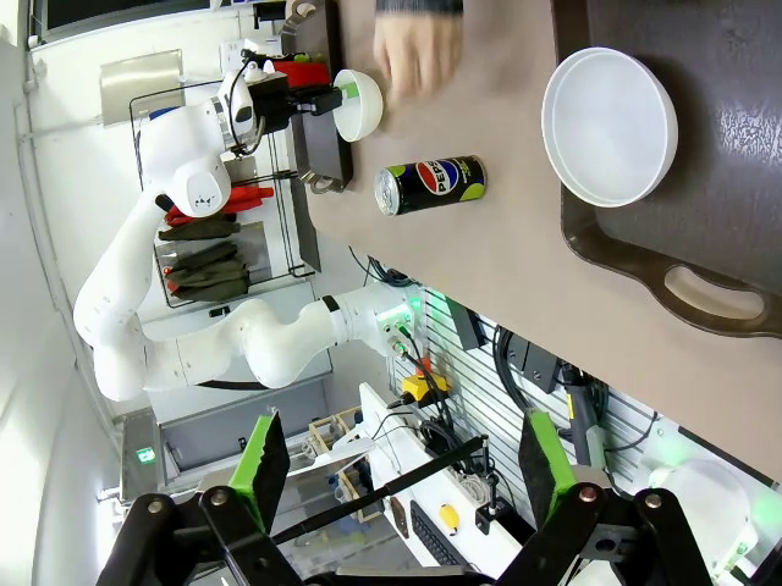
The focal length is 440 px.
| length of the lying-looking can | 126 mm |
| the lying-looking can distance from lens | 447 mm |
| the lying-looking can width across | 48 mm |
